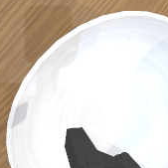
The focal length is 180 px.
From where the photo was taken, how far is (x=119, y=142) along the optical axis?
16.5 centimetres

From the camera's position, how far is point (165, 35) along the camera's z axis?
122mm

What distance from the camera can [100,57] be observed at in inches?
5.40

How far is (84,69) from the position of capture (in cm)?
13.8

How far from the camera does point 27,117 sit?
122mm

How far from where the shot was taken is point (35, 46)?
140 mm

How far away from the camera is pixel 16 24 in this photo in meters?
0.134

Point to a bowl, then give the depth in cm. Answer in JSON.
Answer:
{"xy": [117, 102], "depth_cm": 15.6}
